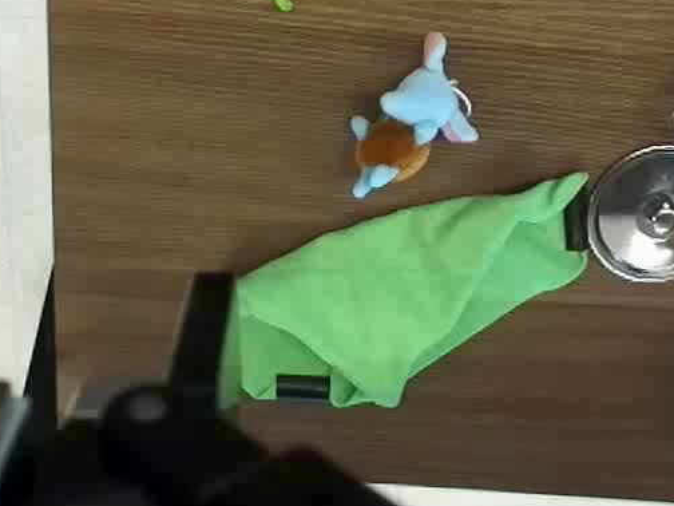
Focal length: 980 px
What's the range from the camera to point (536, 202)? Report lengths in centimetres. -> about 63.6 cm
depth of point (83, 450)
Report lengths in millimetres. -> about 114 mm
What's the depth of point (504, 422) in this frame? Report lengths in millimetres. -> about 739 mm
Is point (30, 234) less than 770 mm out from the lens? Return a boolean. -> false
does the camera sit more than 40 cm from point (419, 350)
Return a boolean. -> true
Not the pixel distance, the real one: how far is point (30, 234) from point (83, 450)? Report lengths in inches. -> about 57.2 in
